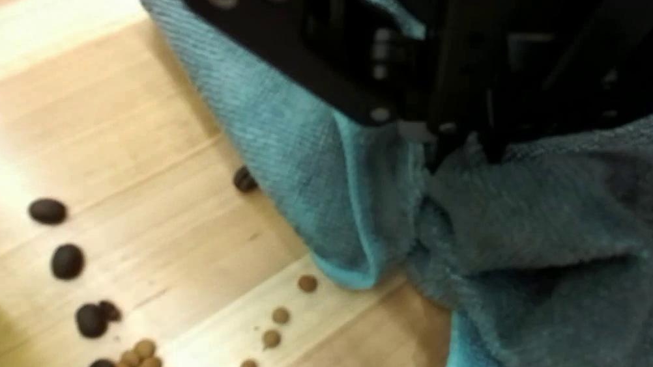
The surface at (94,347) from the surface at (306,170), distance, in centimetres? 10.7 cm.
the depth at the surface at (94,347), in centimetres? 18.8 cm.
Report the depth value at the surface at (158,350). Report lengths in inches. 7.4 in.
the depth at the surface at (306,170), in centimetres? 18.1 cm.
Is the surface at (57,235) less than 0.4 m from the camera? Yes.
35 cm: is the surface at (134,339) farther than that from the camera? No.
